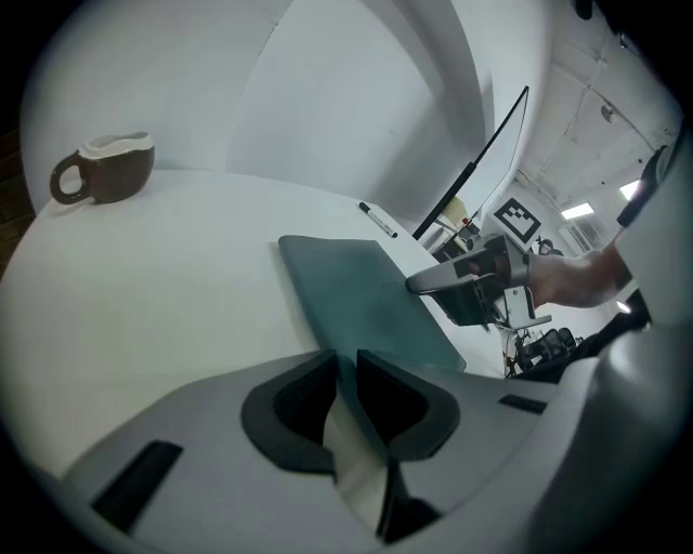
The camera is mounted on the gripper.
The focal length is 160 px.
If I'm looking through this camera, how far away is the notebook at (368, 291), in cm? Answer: 15.6
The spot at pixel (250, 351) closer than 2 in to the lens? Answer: nope
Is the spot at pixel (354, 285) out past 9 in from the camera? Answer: nope
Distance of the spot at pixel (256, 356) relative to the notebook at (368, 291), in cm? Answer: 11.0
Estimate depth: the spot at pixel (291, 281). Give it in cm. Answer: 15.0
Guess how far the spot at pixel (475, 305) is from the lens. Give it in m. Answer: 0.176
